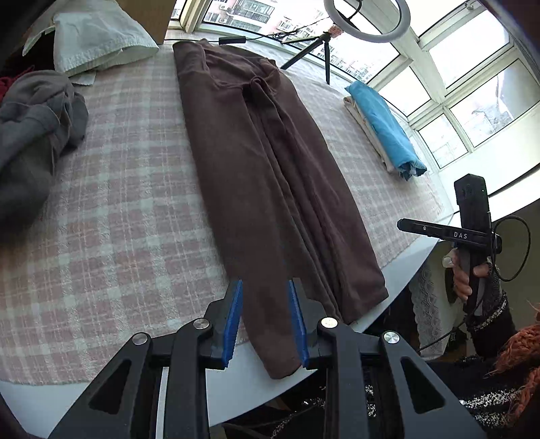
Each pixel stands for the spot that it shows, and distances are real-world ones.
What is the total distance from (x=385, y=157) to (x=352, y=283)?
37.1cm

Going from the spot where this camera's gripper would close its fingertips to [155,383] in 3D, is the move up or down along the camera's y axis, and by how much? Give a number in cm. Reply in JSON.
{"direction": "down", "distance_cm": 2.3}

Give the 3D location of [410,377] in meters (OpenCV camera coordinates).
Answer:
(0.050, 0.052, 0.045)

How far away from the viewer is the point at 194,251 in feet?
0.600

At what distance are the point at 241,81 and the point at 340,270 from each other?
34.4 cm

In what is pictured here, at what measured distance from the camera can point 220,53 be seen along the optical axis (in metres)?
0.298

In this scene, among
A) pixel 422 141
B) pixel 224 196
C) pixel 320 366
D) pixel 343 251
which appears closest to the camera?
pixel 320 366

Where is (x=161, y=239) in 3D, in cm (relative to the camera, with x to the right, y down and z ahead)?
(-9.5, 1.1, 17.1)

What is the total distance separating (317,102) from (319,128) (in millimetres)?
153

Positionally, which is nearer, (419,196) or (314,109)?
(314,109)

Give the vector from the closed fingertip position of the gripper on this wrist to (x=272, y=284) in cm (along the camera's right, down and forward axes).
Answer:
(0.6, 1.8, 6.0)

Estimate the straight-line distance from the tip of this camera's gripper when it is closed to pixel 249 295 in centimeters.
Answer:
6.0

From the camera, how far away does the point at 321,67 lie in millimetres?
585

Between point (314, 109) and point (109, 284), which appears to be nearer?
point (109, 284)

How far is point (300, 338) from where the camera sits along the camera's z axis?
0.074 meters

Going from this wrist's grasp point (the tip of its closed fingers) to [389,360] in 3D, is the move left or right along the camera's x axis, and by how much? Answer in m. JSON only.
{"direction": "right", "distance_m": 0.042}

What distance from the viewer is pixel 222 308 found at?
0.292 feet

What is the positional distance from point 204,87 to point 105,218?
0.206m

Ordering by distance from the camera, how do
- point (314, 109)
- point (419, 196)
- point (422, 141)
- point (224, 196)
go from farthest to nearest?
point (422, 141) > point (419, 196) > point (314, 109) > point (224, 196)

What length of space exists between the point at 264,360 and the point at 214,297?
0.246ft

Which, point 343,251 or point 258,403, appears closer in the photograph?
point 258,403

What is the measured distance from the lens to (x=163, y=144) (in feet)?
0.655

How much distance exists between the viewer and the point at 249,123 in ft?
0.802

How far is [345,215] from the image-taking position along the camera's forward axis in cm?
28.0

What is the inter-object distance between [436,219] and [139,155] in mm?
919

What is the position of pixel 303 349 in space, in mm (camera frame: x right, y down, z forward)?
(14, 45, 67)

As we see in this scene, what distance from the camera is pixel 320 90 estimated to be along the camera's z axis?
46.8 centimetres
